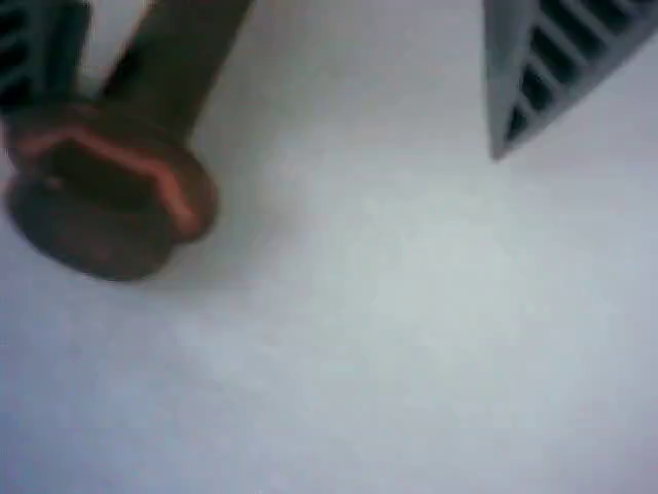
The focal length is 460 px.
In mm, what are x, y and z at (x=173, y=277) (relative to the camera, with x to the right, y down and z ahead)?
(-41, 8, 122)

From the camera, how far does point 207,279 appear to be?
0.121 metres

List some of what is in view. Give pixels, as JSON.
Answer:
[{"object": "copper-coloured hex-head metal bolt", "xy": [104, 207]}]

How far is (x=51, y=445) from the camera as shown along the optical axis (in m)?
0.100

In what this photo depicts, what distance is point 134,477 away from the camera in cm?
9.8

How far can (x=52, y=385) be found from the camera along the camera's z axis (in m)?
0.107

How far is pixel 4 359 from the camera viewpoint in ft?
0.359

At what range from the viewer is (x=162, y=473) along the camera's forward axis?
0.323ft

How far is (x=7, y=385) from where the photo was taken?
0.107 metres

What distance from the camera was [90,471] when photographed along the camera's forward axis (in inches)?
3.85
